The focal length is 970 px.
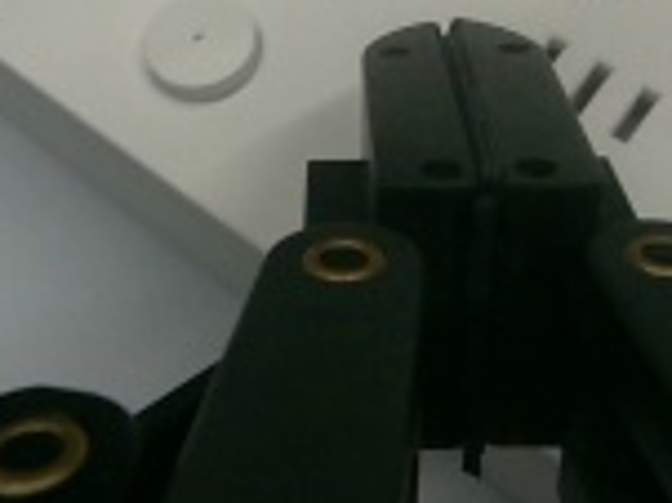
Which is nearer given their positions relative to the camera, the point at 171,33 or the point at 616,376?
the point at 616,376

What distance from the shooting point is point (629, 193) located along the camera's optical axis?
10.6 cm

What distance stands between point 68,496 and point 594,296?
41mm

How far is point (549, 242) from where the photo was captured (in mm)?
80

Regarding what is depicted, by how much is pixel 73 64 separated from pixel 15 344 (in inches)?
1.72

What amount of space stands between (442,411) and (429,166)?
2.2 cm

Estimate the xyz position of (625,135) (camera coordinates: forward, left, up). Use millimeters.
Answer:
(109, -34, 13)

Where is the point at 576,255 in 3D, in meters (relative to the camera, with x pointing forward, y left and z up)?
(0.080, -0.020, 0.000)

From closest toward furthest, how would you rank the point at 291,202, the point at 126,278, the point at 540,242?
the point at 540,242, the point at 291,202, the point at 126,278

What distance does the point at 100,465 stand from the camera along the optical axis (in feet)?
0.21

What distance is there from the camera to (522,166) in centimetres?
8.1

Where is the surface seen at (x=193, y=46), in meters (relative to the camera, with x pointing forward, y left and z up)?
(0.117, 0.017, 0.025)

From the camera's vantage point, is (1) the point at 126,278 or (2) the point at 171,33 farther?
(1) the point at 126,278

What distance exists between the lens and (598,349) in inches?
2.96

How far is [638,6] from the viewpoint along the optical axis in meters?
0.12

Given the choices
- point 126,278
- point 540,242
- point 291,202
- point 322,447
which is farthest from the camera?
point 126,278

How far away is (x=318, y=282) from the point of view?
73 mm

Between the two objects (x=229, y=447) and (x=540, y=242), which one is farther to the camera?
(x=540, y=242)

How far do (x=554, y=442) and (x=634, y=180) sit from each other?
34 millimetres

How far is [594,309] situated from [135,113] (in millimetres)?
64

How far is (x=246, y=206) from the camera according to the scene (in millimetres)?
111

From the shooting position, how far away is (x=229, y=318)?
5.47 inches

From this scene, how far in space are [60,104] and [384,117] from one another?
0.05 metres
